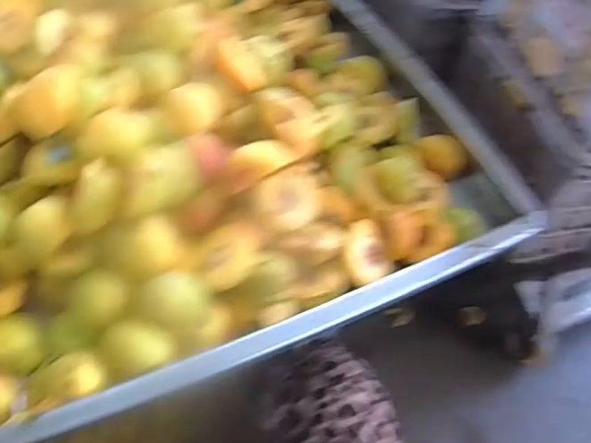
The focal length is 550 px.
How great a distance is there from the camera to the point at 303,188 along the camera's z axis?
545mm

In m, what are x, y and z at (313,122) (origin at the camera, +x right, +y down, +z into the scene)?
(0.020, -0.101, 0.562)

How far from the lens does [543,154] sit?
2.764ft

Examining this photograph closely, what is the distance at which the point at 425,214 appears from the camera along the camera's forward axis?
589mm

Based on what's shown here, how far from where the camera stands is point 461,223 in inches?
24.13

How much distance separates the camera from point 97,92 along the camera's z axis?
0.497m

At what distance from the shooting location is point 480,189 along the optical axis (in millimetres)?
837

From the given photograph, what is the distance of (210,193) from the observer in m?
0.516

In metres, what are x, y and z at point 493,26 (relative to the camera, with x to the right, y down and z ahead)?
(0.344, -0.330, 0.851)

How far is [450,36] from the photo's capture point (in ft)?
3.113

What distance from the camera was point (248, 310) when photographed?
18.99 inches
